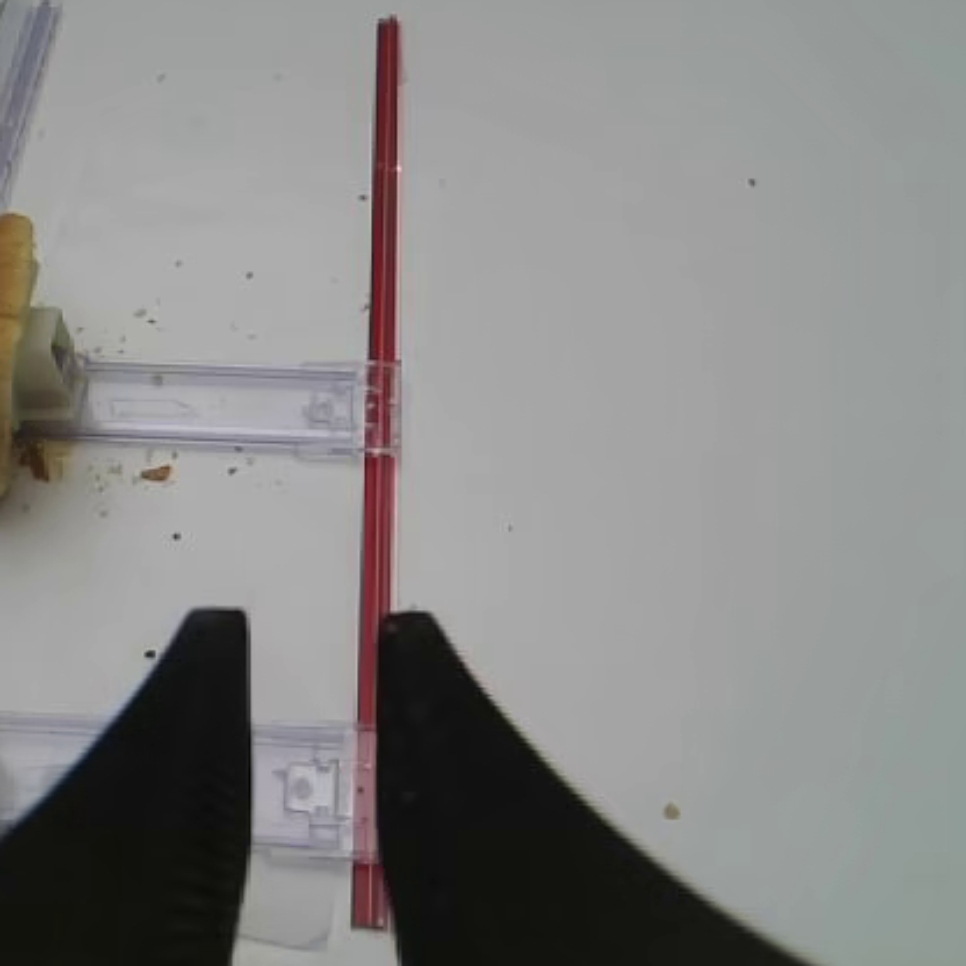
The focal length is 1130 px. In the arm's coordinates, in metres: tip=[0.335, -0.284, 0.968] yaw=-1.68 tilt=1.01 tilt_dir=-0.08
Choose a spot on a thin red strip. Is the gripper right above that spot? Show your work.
Thin red strip: pixel (368, 890)
Going straight down, the gripper lands: below the picture
Offset right in the picture ≈ 0.005 m
Offset up in the picture ≈ 0.029 m
Picture right, in the arm's axes = (cos(yaw), sin(yaw)) = (cos(-1.68), sin(-1.68)) = (-0.109, -0.994)
Picture up, in the arm's axes = (-sin(yaw), cos(yaw)) = (0.994, -0.109)
Move = offset right × picture right + offset up × picture up = 0.005 × (-0.109, -0.994) + 0.029 × (0.994, -0.109) = (0.028, -0.008) m
Goal = tip + move = (0.335, -0.284) + (0.028, -0.008) = (0.363, -0.292) m
Distance to move = √(0.028² + (-0.008)²) = 0.029 m
Lined up (within 0.02 m)? 0.029 ≥ 0.02, so no
